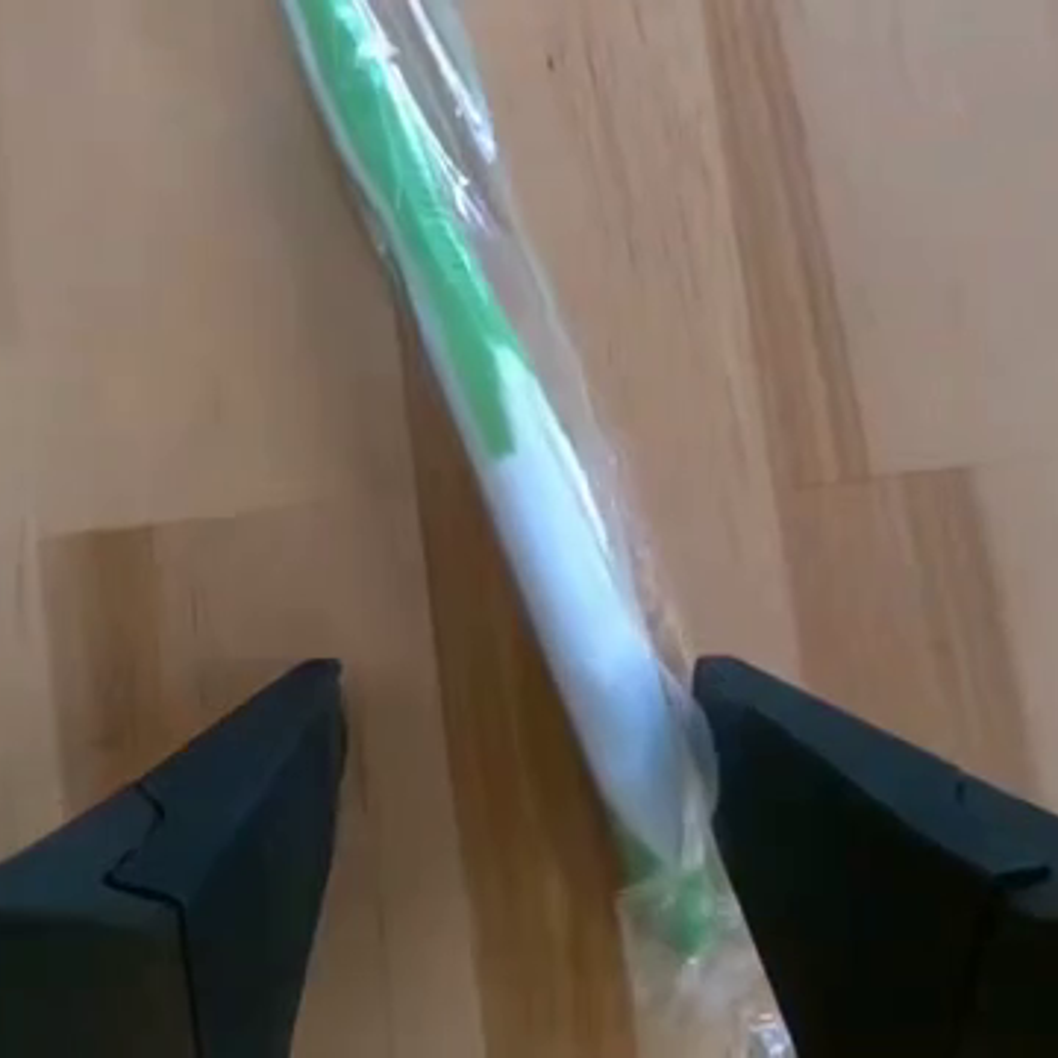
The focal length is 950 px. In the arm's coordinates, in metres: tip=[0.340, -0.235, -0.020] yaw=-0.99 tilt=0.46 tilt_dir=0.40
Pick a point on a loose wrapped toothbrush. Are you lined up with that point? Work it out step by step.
Loose wrapped toothbrush: at (498, 468)
Going straight down, the gripper lands at: (533, 690)
Gap right in the picture ≈ -0.007 m
Gap up in the picture ≈ 0.022 m
Picture right, in the arm's axes = (cos(yaw), sin(yaw)) = (cos(-0.99), sin(-0.99)) = (0.549, -0.836)
Picture up, in the arm's axes = (-sin(yaw), cos(yaw)) = (0.836, 0.549)
Move = gap right × picture right + gap up × picture up = -0.007 × (0.549, -0.836) + 0.022 × (0.836, 0.549) = (0.015, 0.018) m
Goal = tip + move = (0.340, -0.235) + (0.015, 0.018) = (0.355, -0.217) m
Length of the move = √(0.015² + 0.018²) = 0.023 m
Lined up (within 0.02 m)? 0.023 ≥ 0.02, so no
